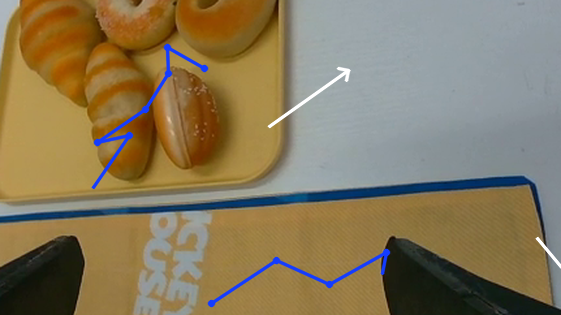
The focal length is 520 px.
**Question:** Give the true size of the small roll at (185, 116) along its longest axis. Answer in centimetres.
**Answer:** 7.7 cm

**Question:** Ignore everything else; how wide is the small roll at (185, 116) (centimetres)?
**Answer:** 4.6 cm

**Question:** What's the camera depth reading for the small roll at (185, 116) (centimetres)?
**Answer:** 37.4 cm

